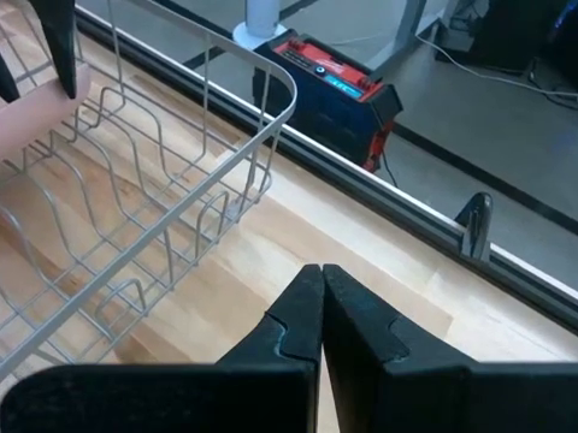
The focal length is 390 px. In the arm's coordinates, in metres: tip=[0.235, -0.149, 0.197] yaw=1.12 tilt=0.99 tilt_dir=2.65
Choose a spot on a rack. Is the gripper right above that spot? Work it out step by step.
Rack: at (57, 244)
Going straight down, the gripper lands at: (289, 411)
Offset right in the image ≈ -0.207 m
Offset up in the image ≈ 0.129 m
Image right, in the arm's axes = (cos(yaw), sin(yaw)) = (cos(1.12), sin(1.12)) = (0.436, 0.900)
Image up, in the arm's axes = (-sin(yaw), cos(yaw)) = (-0.900, 0.436)
Move = offset right × image right + offset up × image up = -0.207 × (0.436, 0.900) + 0.129 × (-0.900, 0.436) = (-0.206, -0.130) m
New position = tip + move = (0.235, -0.149) + (-0.206, -0.130) = (0.029, -0.279) m
Length of the move = √((-0.206)² + (-0.130)²) = 0.244 m
Lined up (within 0.02 m)? 0.244 ≥ 0.02, so no
